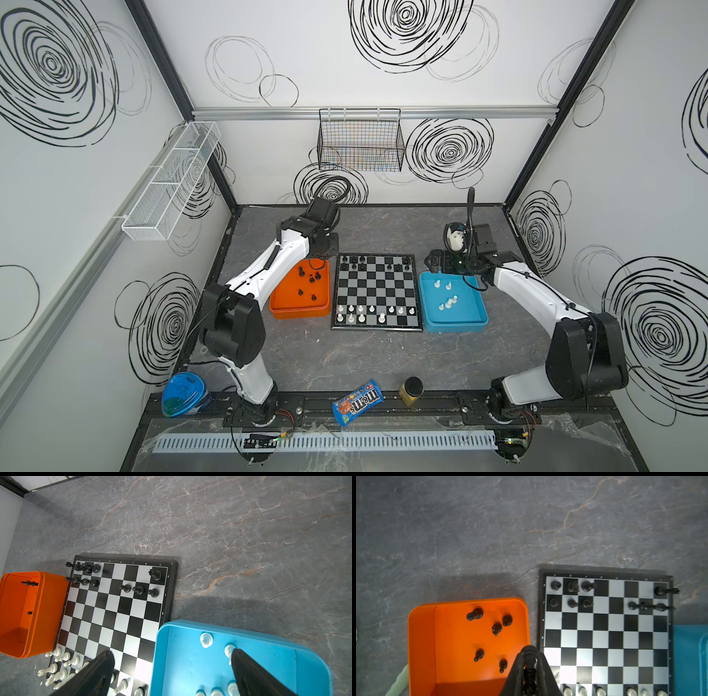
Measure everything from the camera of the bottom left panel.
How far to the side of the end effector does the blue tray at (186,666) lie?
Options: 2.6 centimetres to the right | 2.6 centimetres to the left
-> 2.6 centimetres to the right
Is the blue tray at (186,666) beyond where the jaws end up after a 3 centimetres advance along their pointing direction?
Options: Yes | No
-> Yes
